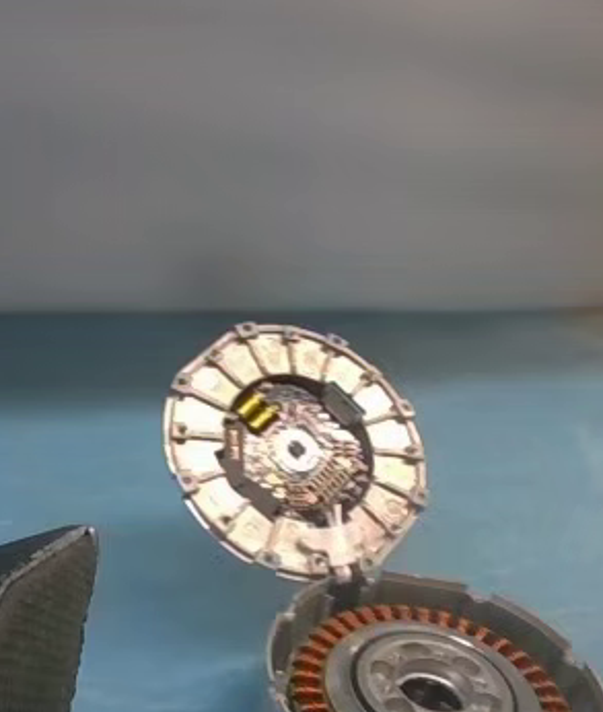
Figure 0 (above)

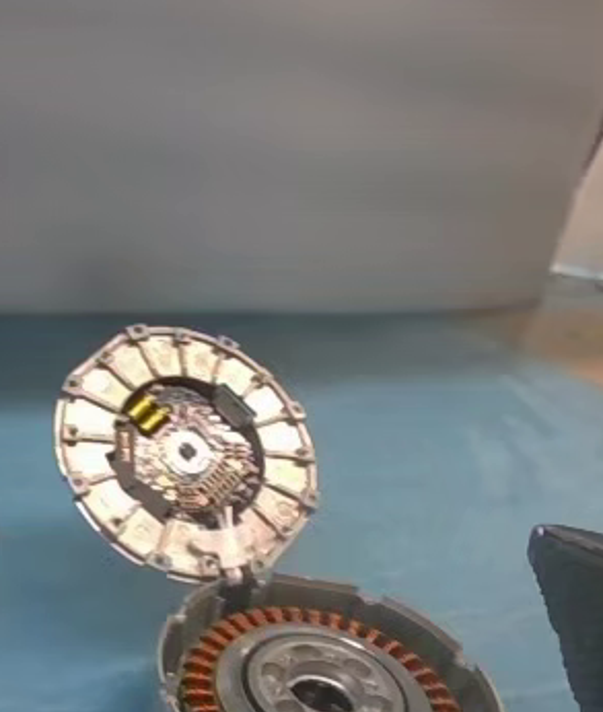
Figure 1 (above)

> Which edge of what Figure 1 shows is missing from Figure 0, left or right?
right
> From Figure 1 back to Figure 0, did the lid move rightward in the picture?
yes
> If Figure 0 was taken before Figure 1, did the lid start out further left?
no
